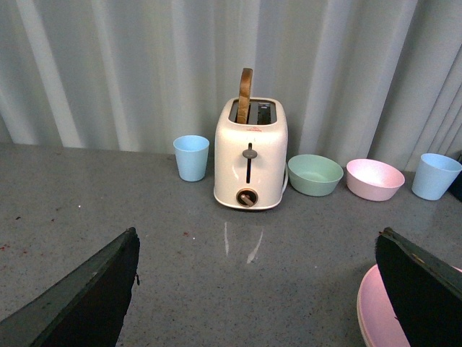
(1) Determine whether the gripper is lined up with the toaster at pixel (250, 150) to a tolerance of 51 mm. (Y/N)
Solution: N.
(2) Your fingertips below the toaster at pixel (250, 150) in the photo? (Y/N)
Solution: Y.
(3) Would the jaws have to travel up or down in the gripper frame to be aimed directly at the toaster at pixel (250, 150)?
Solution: Down.
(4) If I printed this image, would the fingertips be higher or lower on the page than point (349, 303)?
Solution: Higher.
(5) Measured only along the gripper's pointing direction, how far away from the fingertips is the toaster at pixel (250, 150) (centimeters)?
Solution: Approximately 34.4 cm.
